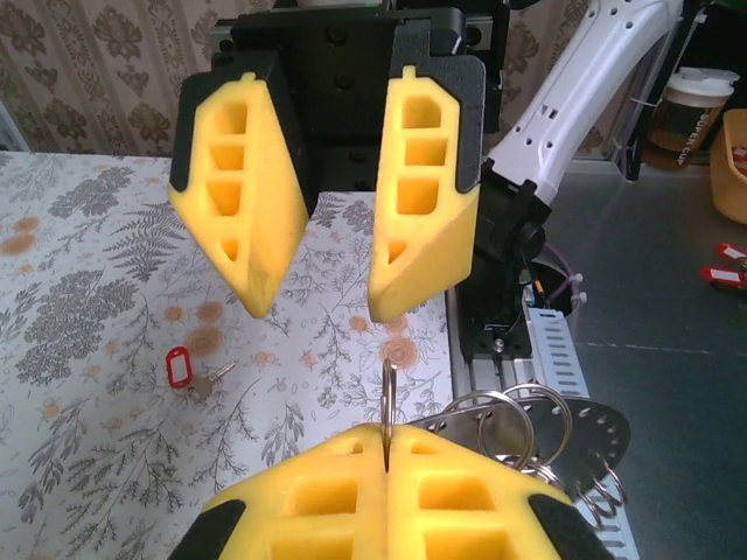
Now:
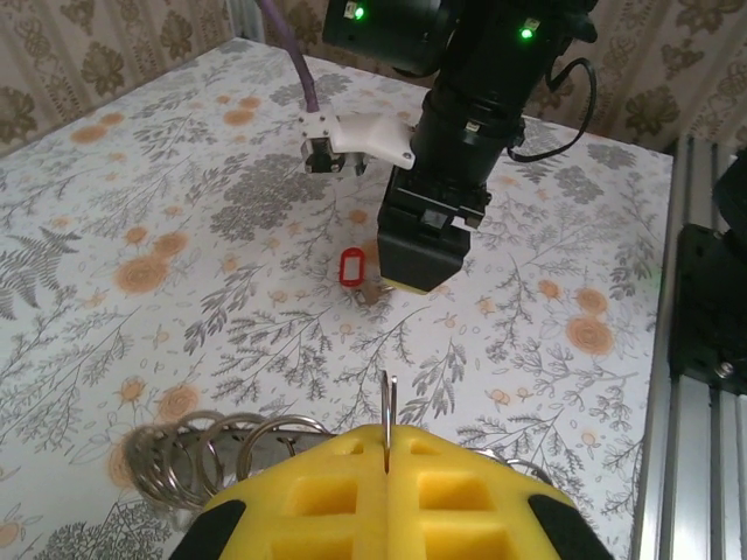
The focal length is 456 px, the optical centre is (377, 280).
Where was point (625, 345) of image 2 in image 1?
[427, 351]
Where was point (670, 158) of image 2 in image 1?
hidden
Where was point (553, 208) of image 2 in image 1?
[348, 246]
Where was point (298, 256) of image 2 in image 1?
[123, 374]
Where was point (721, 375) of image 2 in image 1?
[498, 349]
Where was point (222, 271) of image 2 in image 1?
[44, 420]
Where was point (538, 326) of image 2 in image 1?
[356, 360]
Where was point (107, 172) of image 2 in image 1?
out of view
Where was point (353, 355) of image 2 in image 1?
[200, 452]
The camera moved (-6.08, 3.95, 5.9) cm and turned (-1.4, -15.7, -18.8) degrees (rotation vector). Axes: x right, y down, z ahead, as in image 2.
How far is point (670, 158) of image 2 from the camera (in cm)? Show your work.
Match in image 1: hidden, so can't triangulate
Depth by eye ~ 58.3 cm
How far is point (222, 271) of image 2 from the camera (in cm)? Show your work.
Match in image 1: (44, 420)
Lens distortion: small
Corrected for the turn = (44, 420) rotated by (1.4, 15.7, 18.8) degrees = (186, 310)
Disparity in y = 310 - 271 = 39 px
Pixels from centre = 310 - 280 = 30 px
Depth = (focal length * move down - pixels from centre * move ahead) / disparity = (456 * 3.95 - 30 * 5.9) / 39 = (1801.2 - 177) / 39 = 1624.2 / 39 = 41.6 cm
